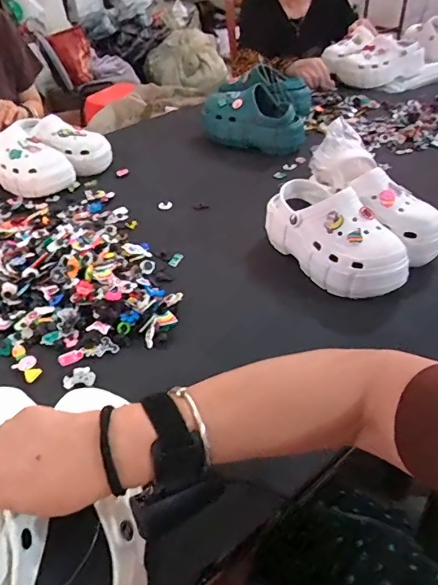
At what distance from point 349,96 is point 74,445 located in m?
1.260

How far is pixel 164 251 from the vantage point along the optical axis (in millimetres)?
783

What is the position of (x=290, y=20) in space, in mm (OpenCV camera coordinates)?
(250, -948, 1584)

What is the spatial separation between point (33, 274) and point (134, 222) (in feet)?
0.692

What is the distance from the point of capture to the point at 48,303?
686 millimetres

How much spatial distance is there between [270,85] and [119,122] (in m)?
0.725

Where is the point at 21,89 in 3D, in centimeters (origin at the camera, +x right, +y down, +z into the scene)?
(-54.0, -55.6, 123.9)

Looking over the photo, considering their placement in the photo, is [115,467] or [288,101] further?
[288,101]

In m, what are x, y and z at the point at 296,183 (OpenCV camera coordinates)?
(0.127, -0.179, 0.747)

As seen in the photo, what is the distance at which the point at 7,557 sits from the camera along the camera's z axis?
0.345m

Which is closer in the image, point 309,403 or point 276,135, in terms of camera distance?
point 309,403

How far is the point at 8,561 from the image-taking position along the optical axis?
0.344 meters

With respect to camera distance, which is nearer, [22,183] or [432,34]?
[22,183]

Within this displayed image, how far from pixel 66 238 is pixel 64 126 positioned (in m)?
0.355

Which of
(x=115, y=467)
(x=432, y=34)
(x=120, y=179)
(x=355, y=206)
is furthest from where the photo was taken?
(x=432, y=34)

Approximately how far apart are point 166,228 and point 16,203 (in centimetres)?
33.7

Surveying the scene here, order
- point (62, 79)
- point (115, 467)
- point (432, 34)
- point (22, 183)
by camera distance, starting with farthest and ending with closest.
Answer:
point (62, 79)
point (432, 34)
point (22, 183)
point (115, 467)

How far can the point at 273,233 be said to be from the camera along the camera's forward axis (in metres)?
0.750

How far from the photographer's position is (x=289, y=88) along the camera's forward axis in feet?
3.607

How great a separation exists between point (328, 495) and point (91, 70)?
8.048 ft

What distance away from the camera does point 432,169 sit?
112.3 cm

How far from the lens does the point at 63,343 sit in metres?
0.624

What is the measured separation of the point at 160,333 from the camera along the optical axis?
2.059ft
